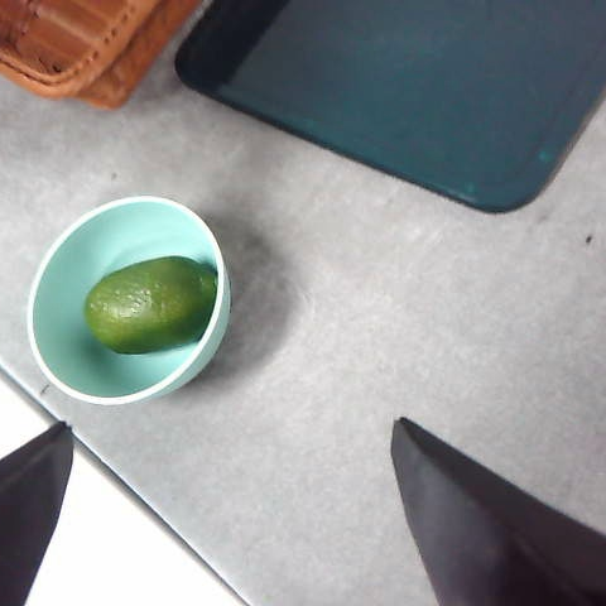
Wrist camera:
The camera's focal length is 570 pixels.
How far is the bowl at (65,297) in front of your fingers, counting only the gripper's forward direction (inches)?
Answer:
around 8.5 inches
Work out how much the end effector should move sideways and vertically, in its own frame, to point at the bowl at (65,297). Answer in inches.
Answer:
left 4.0 inches, then down 1.9 inches
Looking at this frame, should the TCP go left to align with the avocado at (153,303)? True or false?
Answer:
true
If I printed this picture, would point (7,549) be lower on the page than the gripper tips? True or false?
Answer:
true
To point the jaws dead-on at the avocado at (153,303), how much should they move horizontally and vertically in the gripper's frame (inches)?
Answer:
left 1.7 inches, then down 1.6 inches
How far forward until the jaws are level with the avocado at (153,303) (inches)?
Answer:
around 7.2 inches
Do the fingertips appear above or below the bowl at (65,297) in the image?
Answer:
below
